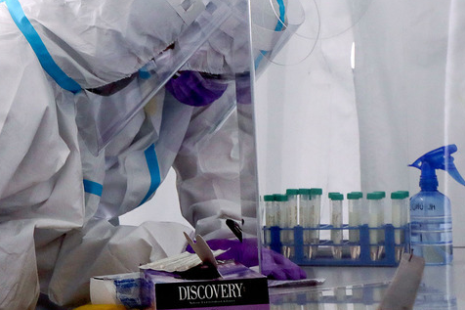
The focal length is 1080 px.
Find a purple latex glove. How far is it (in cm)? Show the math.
Pixel: (251, 258)
Edge pixels: (189, 246), (306, 276)
Size in the image = √((306 - 189)² + (276 - 246)²) = 121 px
Physical size ≈ 18.3 cm
Distance = focal length · physical size / size in the image = 1080 · 18.3 / 121 = 163.3 cm
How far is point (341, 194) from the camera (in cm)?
166.7
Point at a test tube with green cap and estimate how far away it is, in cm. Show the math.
Pixel: (355, 222)
Edge pixels: (355, 193), (355, 258)
Size in the image = 258 - 193 = 65 px
Physical size ≈ 10.1 cm
Distance = focal length · physical size / size in the image = 1080 · 10.1 / 65 = 167.8 cm
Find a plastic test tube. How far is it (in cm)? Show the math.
Pixel: (316, 219)
Edge pixels: (314, 256), (317, 188)
Size in the image = √((317 - 314)² + (256 - 188)²) = 68 px
Physical size ≈ 10.5 cm
Distance = focal length · physical size / size in the image = 1080 · 10.5 / 68 = 166.8 cm
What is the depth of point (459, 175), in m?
2.042
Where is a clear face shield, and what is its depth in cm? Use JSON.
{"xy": [236, 28], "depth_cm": 196.6}
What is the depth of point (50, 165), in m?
1.790
